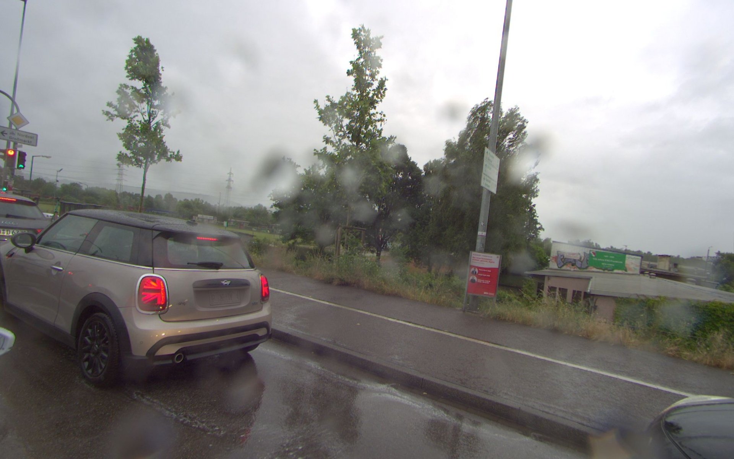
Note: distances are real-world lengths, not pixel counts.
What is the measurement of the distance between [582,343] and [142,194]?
18.0 m

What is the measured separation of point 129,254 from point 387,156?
804 cm

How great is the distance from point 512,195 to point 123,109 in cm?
3094

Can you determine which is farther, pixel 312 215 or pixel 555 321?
pixel 312 215

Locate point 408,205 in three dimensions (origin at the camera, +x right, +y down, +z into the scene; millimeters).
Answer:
(4105, -3420, 39463)

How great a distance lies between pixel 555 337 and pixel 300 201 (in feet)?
128

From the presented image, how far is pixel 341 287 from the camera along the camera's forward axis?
9.29 metres

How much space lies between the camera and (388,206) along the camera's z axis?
128ft

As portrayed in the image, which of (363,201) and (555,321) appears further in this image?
(363,201)

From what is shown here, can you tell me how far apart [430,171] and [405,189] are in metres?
6.01

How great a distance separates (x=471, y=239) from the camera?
34403 millimetres

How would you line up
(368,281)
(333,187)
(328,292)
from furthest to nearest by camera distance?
(333,187) > (368,281) > (328,292)

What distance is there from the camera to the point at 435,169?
33019 millimetres

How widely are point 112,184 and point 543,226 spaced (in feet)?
158

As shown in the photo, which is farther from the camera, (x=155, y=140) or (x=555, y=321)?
(x=155, y=140)

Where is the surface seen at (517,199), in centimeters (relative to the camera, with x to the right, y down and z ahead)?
(1401, -359, 3541)

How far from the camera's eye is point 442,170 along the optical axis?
33.3 m

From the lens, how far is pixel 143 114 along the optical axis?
1674cm

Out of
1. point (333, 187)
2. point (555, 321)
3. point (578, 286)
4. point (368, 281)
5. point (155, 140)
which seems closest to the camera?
point (555, 321)

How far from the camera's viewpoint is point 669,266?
5192cm

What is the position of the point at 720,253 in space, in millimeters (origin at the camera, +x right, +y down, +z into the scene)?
(66946, 2452, 71765)

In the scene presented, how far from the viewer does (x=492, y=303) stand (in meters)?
9.13

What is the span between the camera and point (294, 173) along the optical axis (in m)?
43.6
